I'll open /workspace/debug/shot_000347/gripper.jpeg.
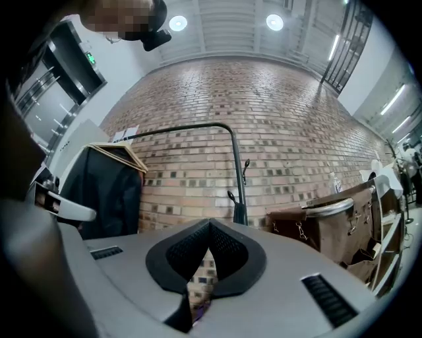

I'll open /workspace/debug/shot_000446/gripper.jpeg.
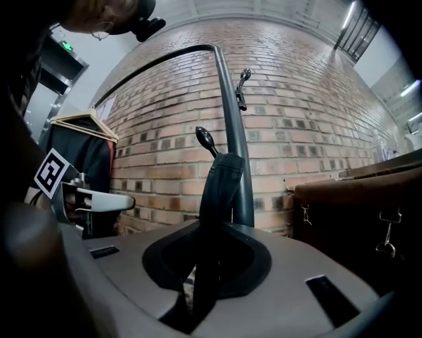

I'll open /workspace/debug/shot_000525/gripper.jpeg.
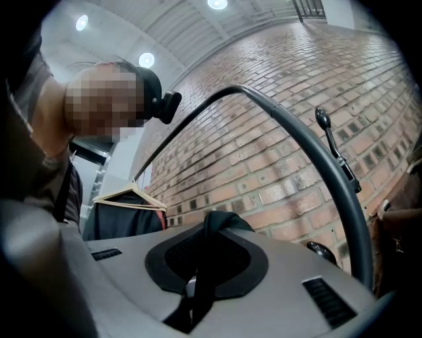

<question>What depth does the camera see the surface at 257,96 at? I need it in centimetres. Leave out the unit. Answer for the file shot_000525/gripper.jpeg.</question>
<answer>15.8</answer>
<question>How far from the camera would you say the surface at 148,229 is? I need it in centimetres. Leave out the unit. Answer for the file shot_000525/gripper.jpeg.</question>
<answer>45.2</answer>
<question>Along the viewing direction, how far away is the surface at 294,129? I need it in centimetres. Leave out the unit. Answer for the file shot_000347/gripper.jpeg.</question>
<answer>77.8</answer>
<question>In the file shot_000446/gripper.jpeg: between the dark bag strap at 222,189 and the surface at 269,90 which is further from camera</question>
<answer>surface at 269,90</answer>
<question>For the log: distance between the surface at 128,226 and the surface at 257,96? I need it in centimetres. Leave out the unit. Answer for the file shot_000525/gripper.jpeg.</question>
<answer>74.7</answer>
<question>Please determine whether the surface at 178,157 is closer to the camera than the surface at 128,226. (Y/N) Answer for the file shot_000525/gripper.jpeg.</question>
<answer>N</answer>
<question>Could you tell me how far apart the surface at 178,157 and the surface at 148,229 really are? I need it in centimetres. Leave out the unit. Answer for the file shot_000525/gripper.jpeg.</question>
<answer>50.8</answer>
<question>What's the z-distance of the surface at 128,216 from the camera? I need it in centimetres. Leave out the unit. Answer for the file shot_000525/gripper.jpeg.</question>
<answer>44.1</answer>
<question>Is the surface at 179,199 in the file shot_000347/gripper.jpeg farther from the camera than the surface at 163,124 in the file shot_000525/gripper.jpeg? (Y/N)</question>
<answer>N</answer>
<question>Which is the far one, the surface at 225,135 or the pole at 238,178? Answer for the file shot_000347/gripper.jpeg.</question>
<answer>surface at 225,135</answer>
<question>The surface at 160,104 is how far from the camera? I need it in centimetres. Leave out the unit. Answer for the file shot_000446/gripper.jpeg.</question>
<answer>46.8</answer>
